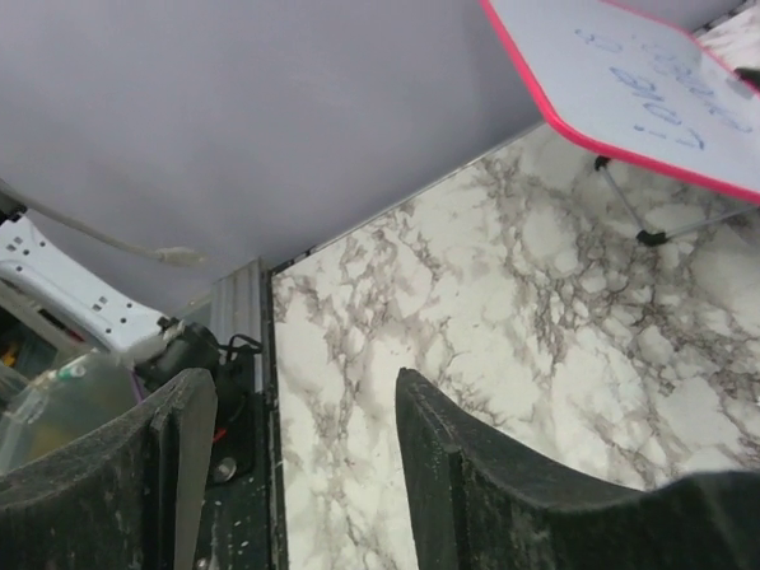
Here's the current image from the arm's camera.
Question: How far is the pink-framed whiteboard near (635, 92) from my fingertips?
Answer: Approximately 15.6 inches.

